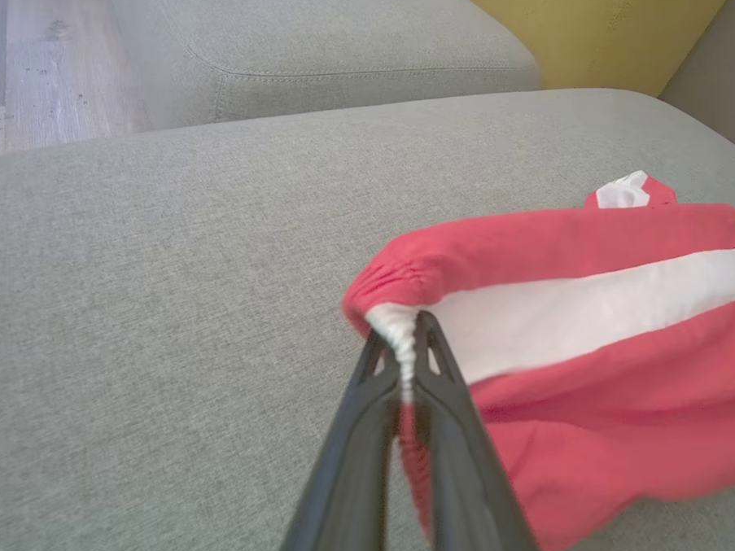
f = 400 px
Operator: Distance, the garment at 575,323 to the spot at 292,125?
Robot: 263mm
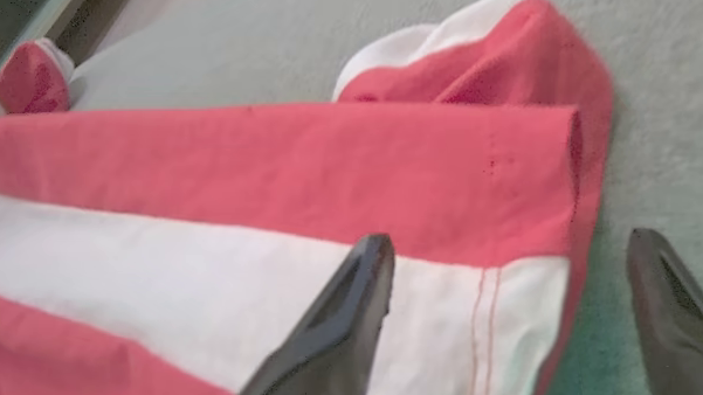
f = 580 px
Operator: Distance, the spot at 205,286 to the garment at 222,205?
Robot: 25mm
